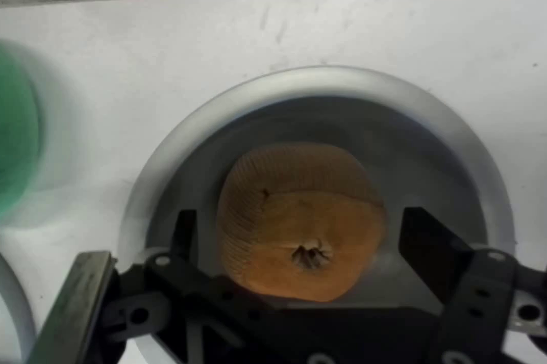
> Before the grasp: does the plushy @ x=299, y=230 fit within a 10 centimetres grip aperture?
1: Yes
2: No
1
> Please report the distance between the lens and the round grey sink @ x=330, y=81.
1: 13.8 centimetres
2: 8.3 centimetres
1
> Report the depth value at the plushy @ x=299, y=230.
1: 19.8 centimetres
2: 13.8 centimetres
2
